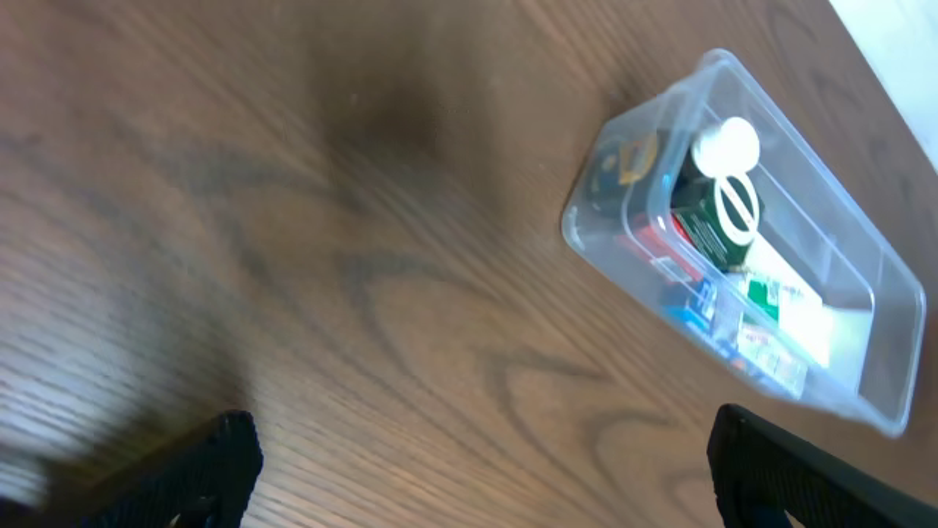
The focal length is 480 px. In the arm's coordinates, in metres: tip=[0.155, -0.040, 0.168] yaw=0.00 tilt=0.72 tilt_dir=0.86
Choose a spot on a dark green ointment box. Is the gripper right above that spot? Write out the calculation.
Dark green ointment box: pixel (718, 206)
Spot straight below the gripper: (301, 346)
Error right in the image: about 0.249 m
Error up in the image: about 0.089 m
Image right, in the arm's axes = (cos(yaw), sin(yaw)) = (cos(0.00), sin(0.00)) = (1.000, 0.000)
Image up, in the arm's axes = (-sin(yaw), cos(yaw)) = (0.000, 1.000)
Move = error right * image right + error up * image up = 0.249 * (1.000, 0.000) + 0.089 * (0.000, 1.000) = (0.249, 0.089) m
New position = tip + move = (0.155, -0.040) + (0.249, 0.089) = (0.404, 0.049) m
Length of the move = sqrt(0.249^2 + 0.089^2) = 0.264 m
Lined up (within 0.02 m)? 0.264 >= 0.02, so no
